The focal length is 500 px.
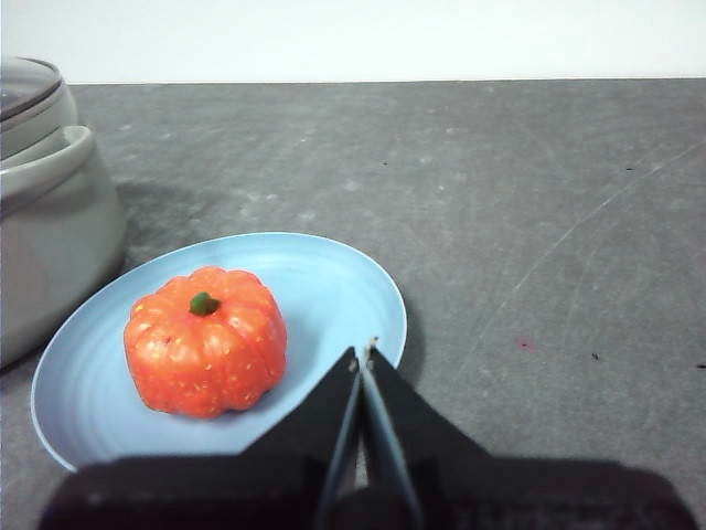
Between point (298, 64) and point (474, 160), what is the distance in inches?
16.04

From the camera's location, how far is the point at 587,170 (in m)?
0.46

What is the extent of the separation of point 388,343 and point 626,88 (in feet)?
1.80

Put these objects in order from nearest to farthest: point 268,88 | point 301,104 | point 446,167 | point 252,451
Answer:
1. point 252,451
2. point 446,167
3. point 301,104
4. point 268,88

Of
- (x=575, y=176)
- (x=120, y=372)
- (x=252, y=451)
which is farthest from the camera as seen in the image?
(x=575, y=176)

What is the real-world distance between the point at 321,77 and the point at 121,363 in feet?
1.97

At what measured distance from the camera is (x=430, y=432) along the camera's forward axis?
8.6cm

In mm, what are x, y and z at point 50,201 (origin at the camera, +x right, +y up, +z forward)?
(-172, 34, 275)

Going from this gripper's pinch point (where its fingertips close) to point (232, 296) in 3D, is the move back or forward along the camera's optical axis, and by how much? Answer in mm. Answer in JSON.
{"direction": "forward", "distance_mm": 121}

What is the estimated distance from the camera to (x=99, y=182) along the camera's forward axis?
0.32 m

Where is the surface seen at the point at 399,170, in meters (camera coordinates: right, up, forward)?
(0.038, 0.092, 0.492)

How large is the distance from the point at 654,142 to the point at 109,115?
68.9 centimetres

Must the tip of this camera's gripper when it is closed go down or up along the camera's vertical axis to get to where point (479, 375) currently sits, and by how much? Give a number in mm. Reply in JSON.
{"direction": "down", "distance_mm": 36}

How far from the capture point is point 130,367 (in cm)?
24.1

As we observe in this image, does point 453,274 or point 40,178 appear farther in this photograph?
point 453,274

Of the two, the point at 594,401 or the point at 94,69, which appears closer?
the point at 594,401

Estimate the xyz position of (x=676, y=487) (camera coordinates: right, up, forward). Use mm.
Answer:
(136, -96, 214)

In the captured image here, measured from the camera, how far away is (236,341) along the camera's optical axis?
0.23m

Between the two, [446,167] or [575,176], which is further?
[446,167]

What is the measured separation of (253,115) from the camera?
2.173 feet

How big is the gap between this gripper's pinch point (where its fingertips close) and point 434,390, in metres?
0.14

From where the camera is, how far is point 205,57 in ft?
2.64

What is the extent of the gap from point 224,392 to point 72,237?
144 millimetres

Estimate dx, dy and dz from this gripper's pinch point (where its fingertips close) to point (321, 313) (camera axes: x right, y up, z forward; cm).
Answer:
(-2.6, -0.6, 18.5)

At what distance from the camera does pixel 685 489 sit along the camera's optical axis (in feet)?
0.70

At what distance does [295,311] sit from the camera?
323 millimetres

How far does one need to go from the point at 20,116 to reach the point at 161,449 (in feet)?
0.63
